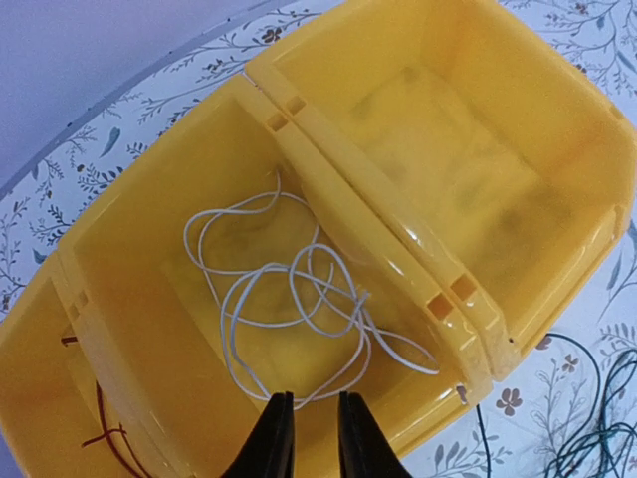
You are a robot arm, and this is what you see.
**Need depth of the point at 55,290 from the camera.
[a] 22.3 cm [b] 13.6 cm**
[b]

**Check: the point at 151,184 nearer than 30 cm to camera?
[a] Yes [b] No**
[a]

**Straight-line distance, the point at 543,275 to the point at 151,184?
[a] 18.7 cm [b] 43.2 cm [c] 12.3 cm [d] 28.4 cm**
[a]

